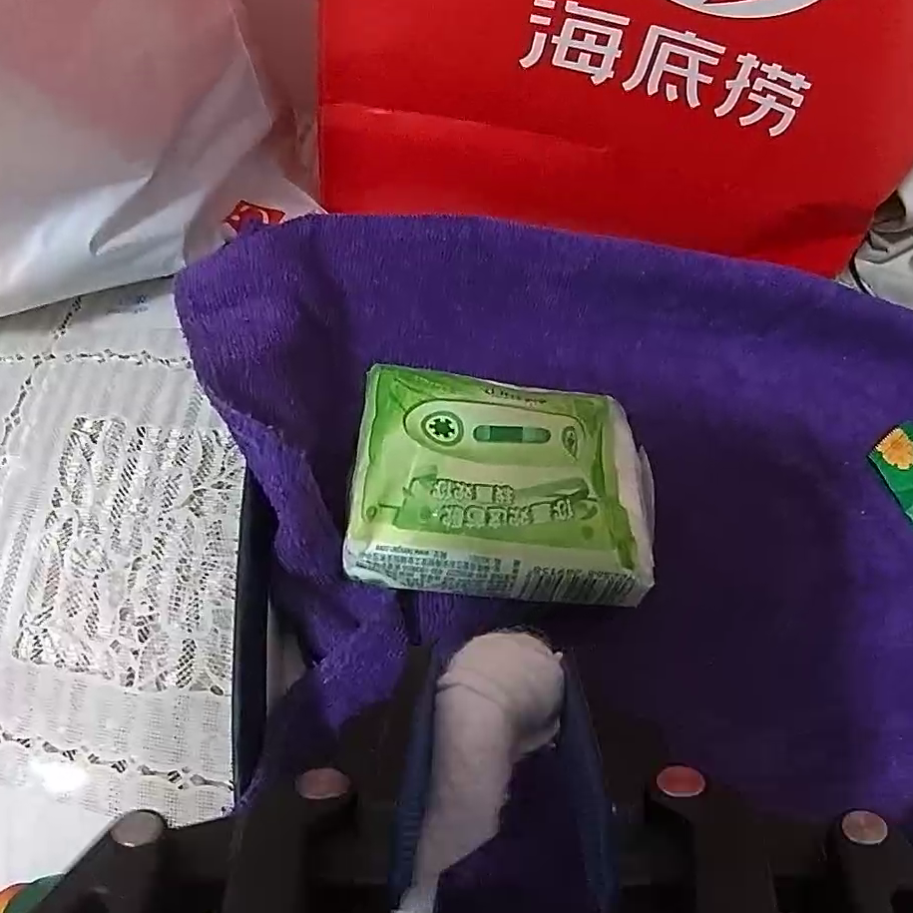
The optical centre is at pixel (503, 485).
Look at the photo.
Give the position of the green tissue pack in the camera frame (x right, y up, z backward), in cm.
Answer: [0.0, 0.4, -13.6]
